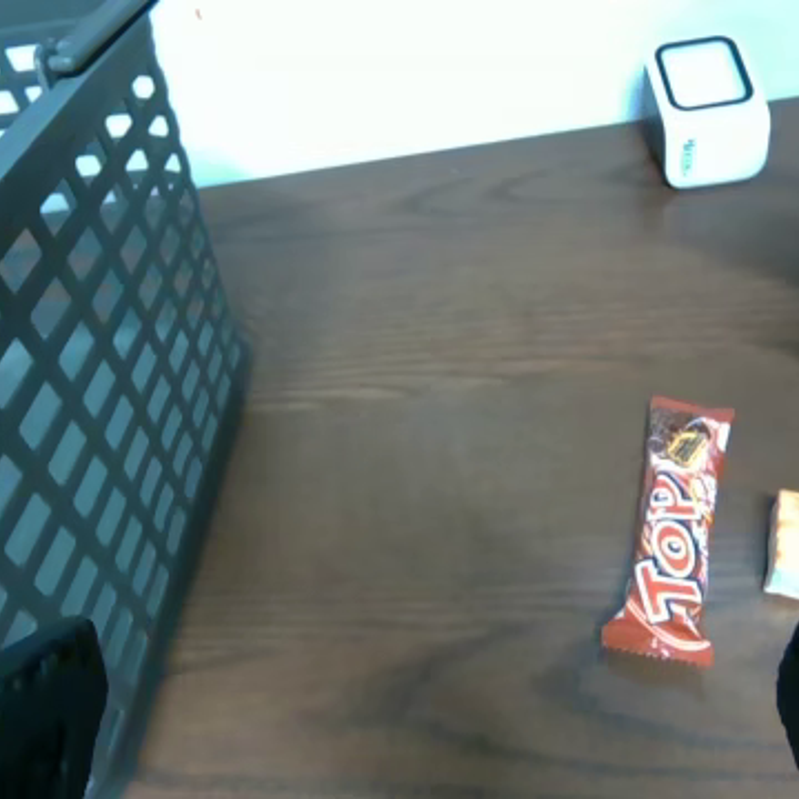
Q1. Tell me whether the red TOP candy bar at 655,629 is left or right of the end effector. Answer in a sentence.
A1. With the gripper as reference, the red TOP candy bar at 655,629 sits to the right.

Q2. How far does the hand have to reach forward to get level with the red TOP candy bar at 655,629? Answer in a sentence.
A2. Looking down the gripper's axis, the fingertips are behind the red TOP candy bar at 655,629 by 20.4 cm.

